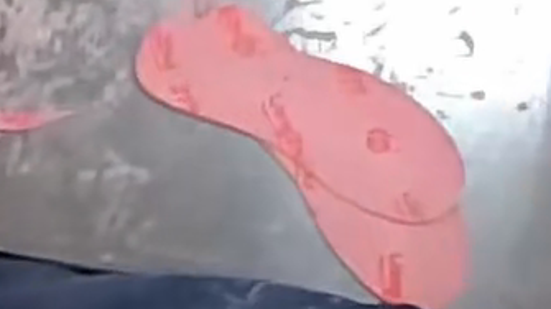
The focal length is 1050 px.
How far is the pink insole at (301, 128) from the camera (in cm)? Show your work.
Endpoints: (143, 37), (463, 199)
Actual size: about 20.3 cm
Size in pixels = sqrt((463 - 143)^2 + (199 - 37)^2) = 359 px
Distance from the camera = focal length * actual size / size in pixels = 1050 * 20.3 / 359 = 59.4 cm
